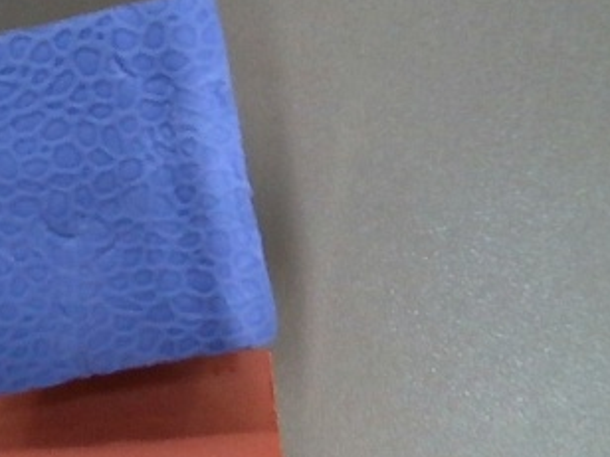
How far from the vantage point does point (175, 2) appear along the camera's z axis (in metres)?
0.11

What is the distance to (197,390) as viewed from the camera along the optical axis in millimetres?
154

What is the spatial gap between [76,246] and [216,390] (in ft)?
0.17

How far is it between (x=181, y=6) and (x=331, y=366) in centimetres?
10.7

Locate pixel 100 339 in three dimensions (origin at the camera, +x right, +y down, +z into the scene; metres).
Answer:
(-0.033, 0.018, 0.120)

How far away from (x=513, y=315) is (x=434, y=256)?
0.078 feet

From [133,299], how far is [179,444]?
1.24 inches

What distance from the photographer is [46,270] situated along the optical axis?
11.7cm

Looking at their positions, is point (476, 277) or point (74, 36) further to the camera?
point (476, 277)

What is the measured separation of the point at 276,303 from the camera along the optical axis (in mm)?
187

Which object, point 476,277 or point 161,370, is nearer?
point 161,370

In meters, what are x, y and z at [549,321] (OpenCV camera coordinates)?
(0.056, 0.022, 0.192)

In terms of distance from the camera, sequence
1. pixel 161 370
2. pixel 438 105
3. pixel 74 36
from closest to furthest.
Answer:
pixel 74 36 → pixel 161 370 → pixel 438 105

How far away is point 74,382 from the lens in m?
0.15

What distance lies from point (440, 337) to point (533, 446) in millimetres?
36

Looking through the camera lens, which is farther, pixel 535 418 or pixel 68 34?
pixel 535 418

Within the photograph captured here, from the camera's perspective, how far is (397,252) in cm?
18.6

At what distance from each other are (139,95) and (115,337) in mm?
39

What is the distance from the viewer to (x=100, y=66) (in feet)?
0.37

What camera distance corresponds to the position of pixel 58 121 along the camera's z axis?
113 millimetres

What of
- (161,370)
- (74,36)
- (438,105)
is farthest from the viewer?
(438,105)

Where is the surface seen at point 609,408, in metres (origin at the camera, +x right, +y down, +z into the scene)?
(0.072, 0.043, 0.197)

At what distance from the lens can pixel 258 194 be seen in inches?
7.15
